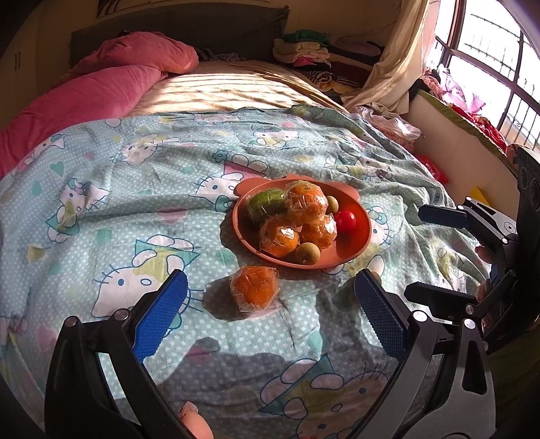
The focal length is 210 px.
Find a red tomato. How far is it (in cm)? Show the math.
Pixel: (346, 220)
Edges: (343, 211), (348, 232)
Span in pixels = √((348 - 343)² + (232 - 211)²) = 22 px
True span ≈ 2.5 cm
Distance = focal length · true span / span in pixels = 210 · 2.5 / 22 = 23.9 cm
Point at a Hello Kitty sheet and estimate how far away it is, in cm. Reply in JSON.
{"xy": [117, 203], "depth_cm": 18.8}
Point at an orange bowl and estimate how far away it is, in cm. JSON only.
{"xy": [347, 246], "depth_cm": 22.2}
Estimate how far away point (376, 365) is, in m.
0.133
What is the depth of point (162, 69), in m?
0.657
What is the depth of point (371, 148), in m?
0.407
